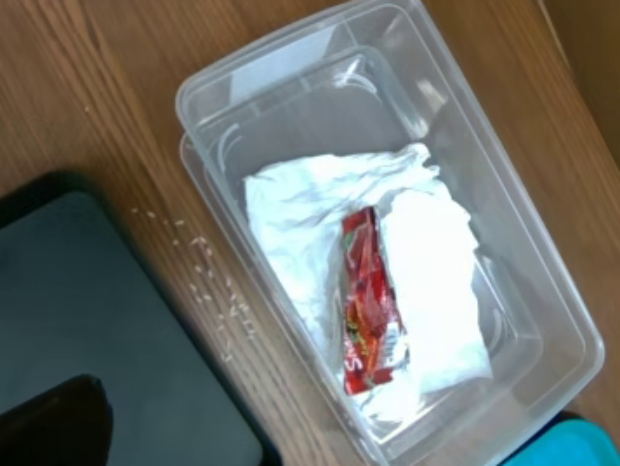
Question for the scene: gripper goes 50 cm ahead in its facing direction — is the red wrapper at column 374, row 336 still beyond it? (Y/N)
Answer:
N
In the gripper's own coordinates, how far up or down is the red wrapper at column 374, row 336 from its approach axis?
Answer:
19.2 cm down
